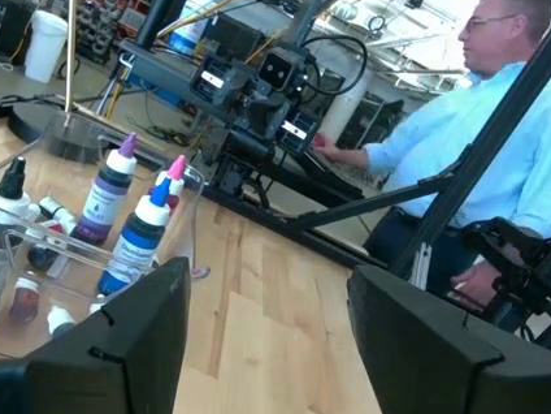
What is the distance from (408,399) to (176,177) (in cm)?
29.3

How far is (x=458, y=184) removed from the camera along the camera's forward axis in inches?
26.56

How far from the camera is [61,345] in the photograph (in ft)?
0.19

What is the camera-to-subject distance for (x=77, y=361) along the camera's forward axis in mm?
55

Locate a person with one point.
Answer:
(478, 116)

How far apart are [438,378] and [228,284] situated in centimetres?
41.5

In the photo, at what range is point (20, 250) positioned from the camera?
25.3cm

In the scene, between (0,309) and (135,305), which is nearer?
(135,305)

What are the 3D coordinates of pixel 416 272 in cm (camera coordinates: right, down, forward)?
(22.3, 10.5, 69.6)

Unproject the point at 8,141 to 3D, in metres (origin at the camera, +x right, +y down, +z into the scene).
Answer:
(-0.342, -0.084, 0.505)

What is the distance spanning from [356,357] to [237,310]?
0.15 metres

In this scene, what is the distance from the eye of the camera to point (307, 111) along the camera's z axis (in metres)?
0.57

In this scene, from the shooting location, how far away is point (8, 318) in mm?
283

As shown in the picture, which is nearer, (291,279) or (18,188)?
(18,188)

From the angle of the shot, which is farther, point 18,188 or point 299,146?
point 299,146

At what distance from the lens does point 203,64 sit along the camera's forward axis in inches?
22.90

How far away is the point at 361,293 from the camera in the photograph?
0.10 m

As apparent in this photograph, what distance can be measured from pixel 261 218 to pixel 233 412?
1.325 feet

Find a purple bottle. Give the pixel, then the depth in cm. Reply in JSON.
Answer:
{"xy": [108, 197], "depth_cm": 41.7}
